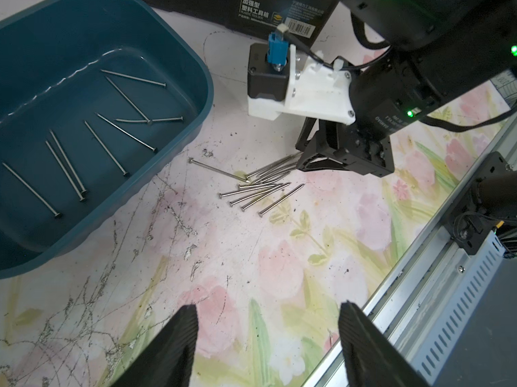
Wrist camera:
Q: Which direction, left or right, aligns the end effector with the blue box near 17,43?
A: Left
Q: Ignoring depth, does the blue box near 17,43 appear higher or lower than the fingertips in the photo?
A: Higher
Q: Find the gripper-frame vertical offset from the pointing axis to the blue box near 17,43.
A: 104 mm up
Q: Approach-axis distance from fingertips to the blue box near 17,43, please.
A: ~172 mm
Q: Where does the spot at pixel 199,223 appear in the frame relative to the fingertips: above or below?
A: Above
